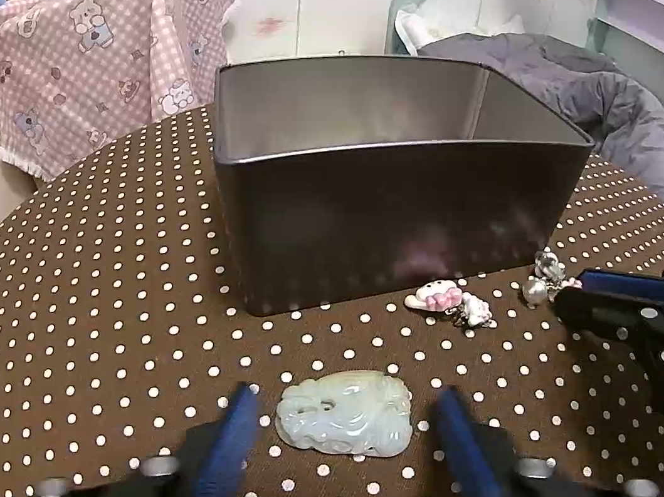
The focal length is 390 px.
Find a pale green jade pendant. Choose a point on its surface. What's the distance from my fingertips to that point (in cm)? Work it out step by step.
Where the fingertips would meet: at (348, 399), depth ≈ 13.1 cm
Pale green jade pendant: at (345, 414), depth ≈ 11.7 cm
Ahead = object depth - fingertip depth = 11.7 - 13.1 = -1.4 cm
Right of the fingertips ≈ -0.1 cm
Down from the fingertips ≈ 0.1 cm
Distance = sqrt(ahead^2 + right^2 + down^2) = sqrt((-1.4)^2 + (-0.1)^2 + 0.1^2) = 1.4 cm
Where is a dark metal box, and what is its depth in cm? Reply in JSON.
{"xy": [384, 235], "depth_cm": 13.0}
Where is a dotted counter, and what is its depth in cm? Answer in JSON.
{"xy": [64, 348], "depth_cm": 12.7}
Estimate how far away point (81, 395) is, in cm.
11.6
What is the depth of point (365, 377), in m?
0.126
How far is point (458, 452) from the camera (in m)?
0.092
